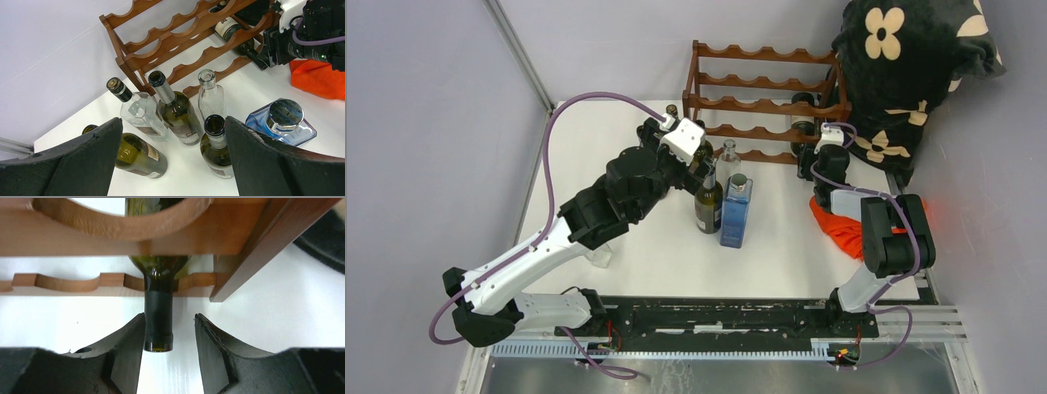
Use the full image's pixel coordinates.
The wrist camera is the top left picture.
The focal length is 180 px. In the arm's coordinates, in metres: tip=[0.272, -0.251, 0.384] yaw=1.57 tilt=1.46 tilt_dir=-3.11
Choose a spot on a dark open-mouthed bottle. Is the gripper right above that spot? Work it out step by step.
Dark open-mouthed bottle: pixel (216, 142)
Spot straight below the gripper: (214, 181)
Offset right in the image: about 0.028 m
Offset up in the image: about 0.017 m
Image right, in the arm's axes = (cos(yaw), sin(yaw)) = (cos(1.57), sin(1.57)) = (0.001, 1.000)
Image up, in the arm's axes = (-sin(yaw), cos(yaw)) = (-1.000, 0.001)
Move = offset right * image right + offset up * image up = 0.028 * (0.001, 1.000) + 0.017 * (-1.000, 0.001) = (-0.017, 0.028) m
Goal = tip + move = (0.272, -0.251) + (-0.017, 0.028) = (0.255, -0.223) m
Distance to move = sqrt((-0.017)^2 + 0.028^2) = 0.033 m
Lined up (within 0.02 m)? 0.033 >= 0.02, so no
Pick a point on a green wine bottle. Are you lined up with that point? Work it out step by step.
Green wine bottle: pixel (174, 110)
Spot straight below the gripper: (214, 181)
Offset right in the image: about -0.046 m
Offset up in the image: about 0.107 m
Image right, in the arm's axes = (cos(yaw), sin(yaw)) = (cos(1.57), sin(1.57)) = (0.001, 1.000)
Image up, in the arm's axes = (-sin(yaw), cos(yaw)) = (-1.000, 0.001)
Move = offset right * image right + offset up * image up = -0.046 * (0.001, 1.000) + 0.107 * (-1.000, 0.001) = (-0.107, -0.046) m
Goal = tip + move = (0.272, -0.251) + (-0.107, -0.046) = (0.165, -0.297) m
Distance to move = sqrt((-0.107)^2 + (-0.046)^2) = 0.116 m
Lined up (within 0.02 m)? 0.116 >= 0.02, so no
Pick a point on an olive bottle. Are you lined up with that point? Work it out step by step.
Olive bottle: pixel (138, 153)
Spot straight below the gripper: (214, 181)
Offset right in the image: about -0.130 m
Offset up in the image: about 0.036 m
Image right, in the arm's axes = (cos(yaw), sin(yaw)) = (cos(1.57), sin(1.57)) = (0.001, 1.000)
Image up, in the arm's axes = (-sin(yaw), cos(yaw)) = (-1.000, 0.001)
Move = offset right * image right + offset up * image up = -0.130 * (0.001, 1.000) + 0.036 * (-1.000, 0.001) = (-0.036, -0.130) m
Goal = tip + move = (0.272, -0.251) + (-0.036, -0.130) = (0.236, -0.381) m
Distance to move = sqrt((-0.036)^2 + (-0.130)^2) = 0.135 m
Lined up (within 0.02 m)? 0.135 >= 0.02, so no
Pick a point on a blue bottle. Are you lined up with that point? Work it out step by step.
Blue bottle: pixel (284, 120)
Spot straight below the gripper: (214, 181)
Offset right in the image: about 0.105 m
Offset up in the image: about 0.014 m
Image right, in the arm's axes = (cos(yaw), sin(yaw)) = (cos(1.57), sin(1.57)) = (0.001, 1.000)
Image up, in the arm's axes = (-sin(yaw), cos(yaw)) = (-1.000, 0.001)
Move = offset right * image right + offset up * image up = 0.105 * (0.001, 1.000) + 0.014 * (-1.000, 0.001) = (-0.014, 0.105) m
Goal = tip + move = (0.272, -0.251) + (-0.014, 0.105) = (0.258, -0.146) m
Distance to move = sqrt((-0.014)^2 + 0.105^2) = 0.106 m
Lined up (within 0.02 m)? 0.106 >= 0.02, so no
